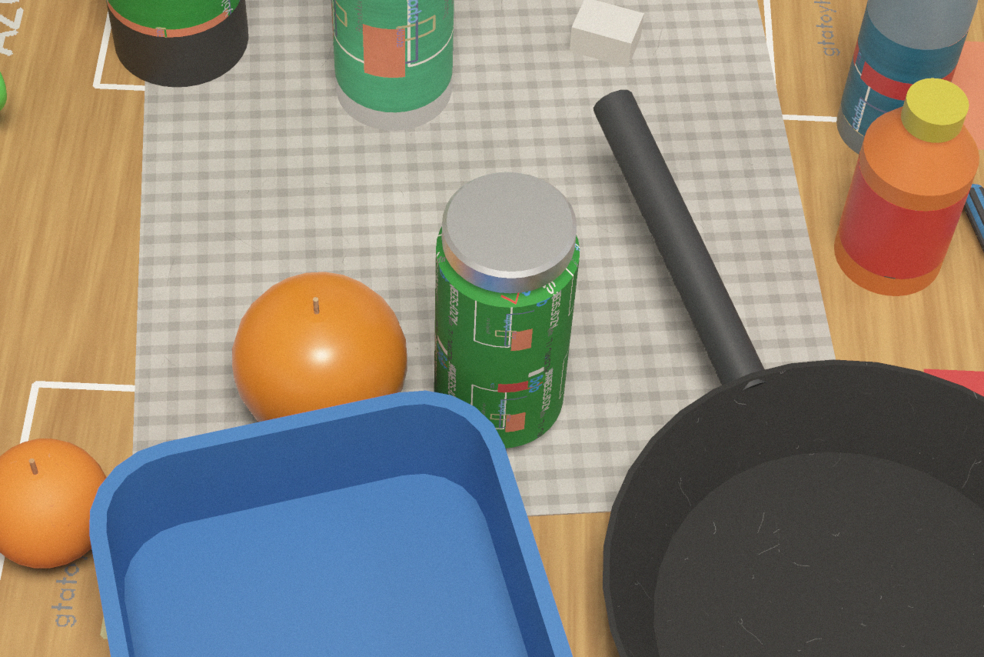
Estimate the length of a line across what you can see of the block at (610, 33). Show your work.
Real span ≈ 3.8 cm
Edges: (573, 23), (639, 41)
Apparent span = sqrt((639 - 573)^2 + (41 - 23)^2) = 68 px
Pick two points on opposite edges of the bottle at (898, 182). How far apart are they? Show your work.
Real span ≈ 5.6 cm
Edges: (856, 167), (963, 205)
Apparent span = sqrt((963 - 856)^2 + (205 - 167)^2) = 114 px
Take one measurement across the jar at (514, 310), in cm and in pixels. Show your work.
Real span ≈ 6.2 cm
Edges: (435, 301), (572, 317)
Apparent span = sqrt((572 - 435)^2 + (317 - 301)^2) = 138 px
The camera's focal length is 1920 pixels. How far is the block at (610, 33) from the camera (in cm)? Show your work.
Distance = focal length * real span / apparent span = 1920 * 3.8 / 68 = 107.3 cm
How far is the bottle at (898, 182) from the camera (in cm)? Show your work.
Distance = focal length * real span / apparent span = 1920 * 5.6 / 114 = 94.3 cm
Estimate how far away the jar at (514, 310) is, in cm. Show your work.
Distance = focal length * real span / apparent span = 1920 * 6.2 / 138 = 86.3 cm
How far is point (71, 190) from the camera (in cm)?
102.8
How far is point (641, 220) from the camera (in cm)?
102.7
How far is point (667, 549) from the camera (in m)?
0.91
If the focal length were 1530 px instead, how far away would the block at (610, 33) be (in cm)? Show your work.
Distance = focal length * real span / apparent span = 1530 * 3.8 / 68 = 85.5 cm
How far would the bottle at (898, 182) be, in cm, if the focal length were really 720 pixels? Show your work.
Distance = focal length * real span / apparent span = 720 * 5.6 / 114 = 35.4 cm
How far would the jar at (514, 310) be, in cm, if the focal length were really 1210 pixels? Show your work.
Distance = focal length * real span / apparent span = 1210 * 6.2 / 138 = 54.4 cm
